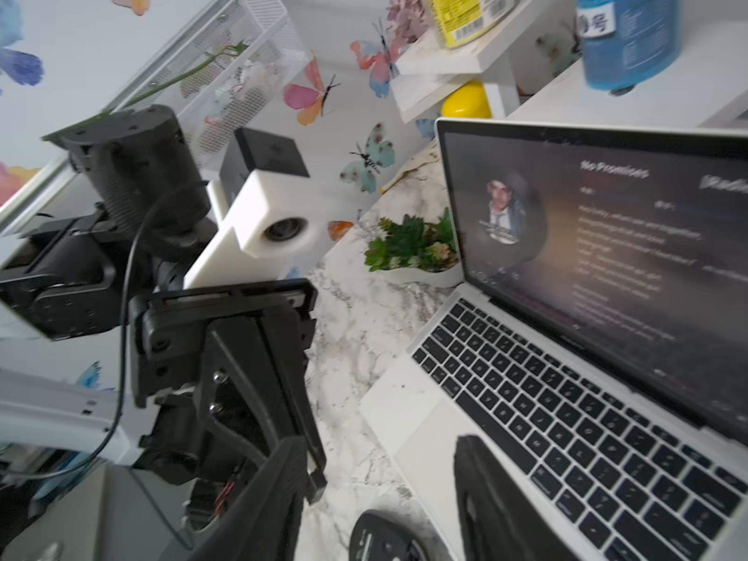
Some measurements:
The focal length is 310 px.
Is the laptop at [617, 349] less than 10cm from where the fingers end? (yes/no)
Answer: No.
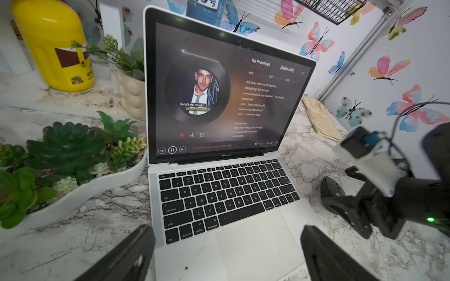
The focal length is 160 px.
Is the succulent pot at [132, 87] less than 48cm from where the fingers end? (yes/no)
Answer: Yes.
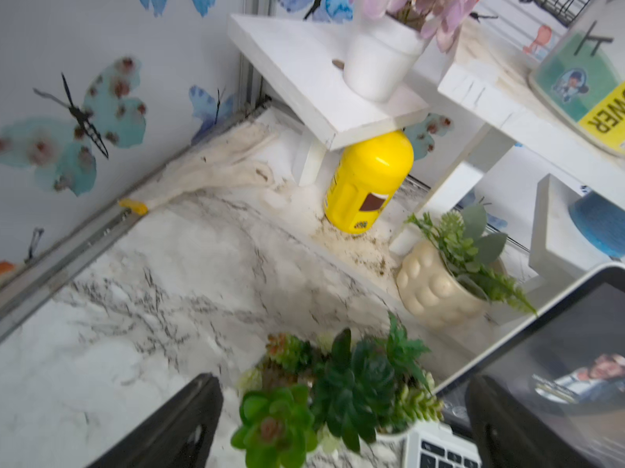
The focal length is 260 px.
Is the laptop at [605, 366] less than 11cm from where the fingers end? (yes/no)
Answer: No.
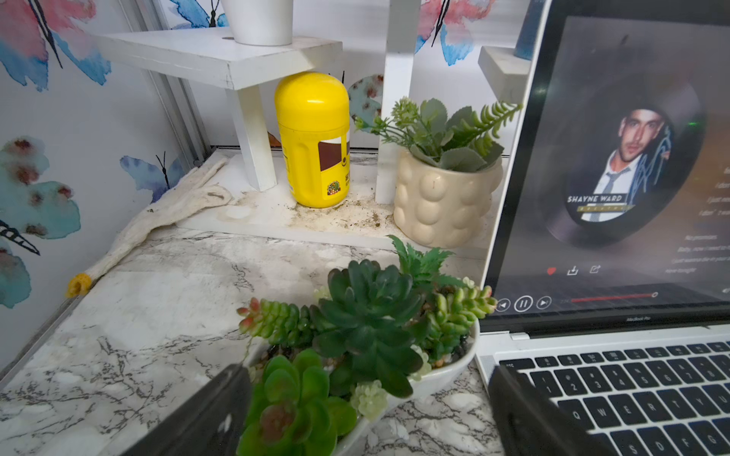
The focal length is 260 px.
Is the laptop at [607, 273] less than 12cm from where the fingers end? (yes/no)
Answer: No.
